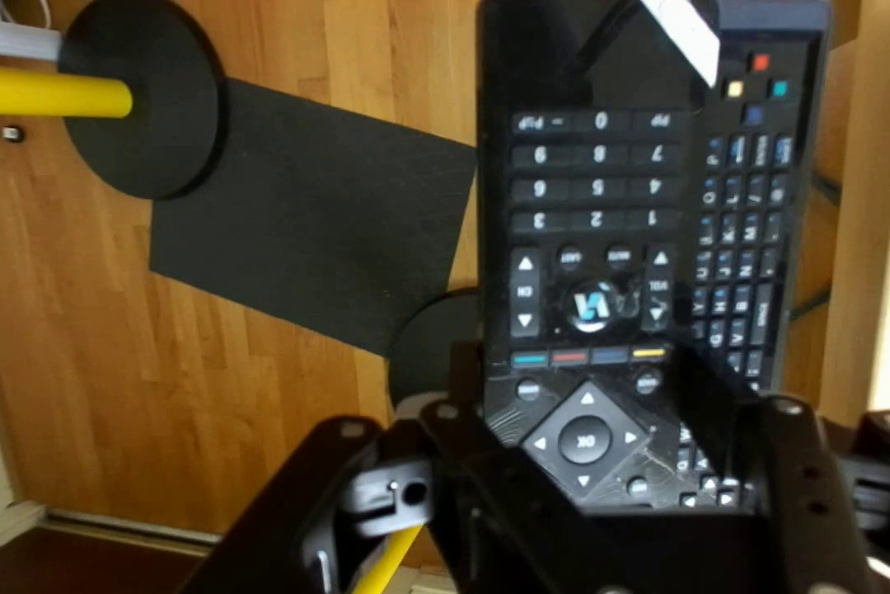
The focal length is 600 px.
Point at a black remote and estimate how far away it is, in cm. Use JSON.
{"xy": [645, 166], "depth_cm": 14.8}
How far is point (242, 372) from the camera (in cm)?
123.8
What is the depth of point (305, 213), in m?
1.075
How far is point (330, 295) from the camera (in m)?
1.101
